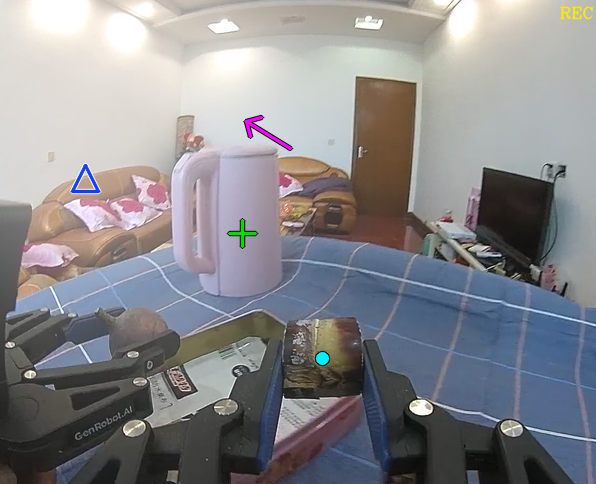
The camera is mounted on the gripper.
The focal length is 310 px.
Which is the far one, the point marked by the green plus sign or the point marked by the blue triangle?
the point marked by the blue triangle

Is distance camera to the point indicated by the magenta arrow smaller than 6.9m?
yes

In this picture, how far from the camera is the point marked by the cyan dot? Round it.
around 0.1m

